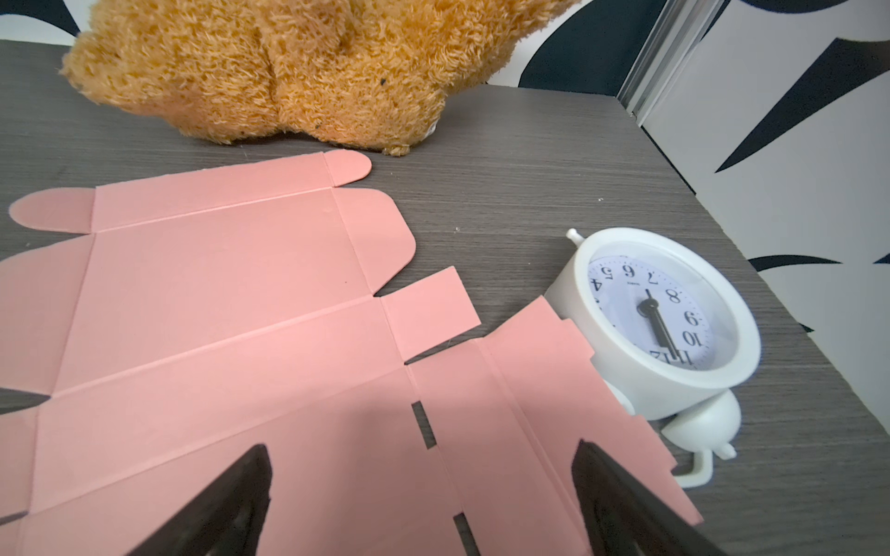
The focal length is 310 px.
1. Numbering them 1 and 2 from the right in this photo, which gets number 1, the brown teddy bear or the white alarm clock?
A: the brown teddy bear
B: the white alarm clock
B
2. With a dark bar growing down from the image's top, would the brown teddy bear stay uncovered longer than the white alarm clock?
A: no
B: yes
A
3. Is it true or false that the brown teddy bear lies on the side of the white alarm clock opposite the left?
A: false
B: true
A
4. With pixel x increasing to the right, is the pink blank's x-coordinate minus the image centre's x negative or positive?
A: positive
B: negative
B
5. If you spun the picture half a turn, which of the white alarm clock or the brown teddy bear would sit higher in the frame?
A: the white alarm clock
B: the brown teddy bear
A
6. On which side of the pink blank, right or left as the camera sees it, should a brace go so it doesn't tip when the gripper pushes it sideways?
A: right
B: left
B
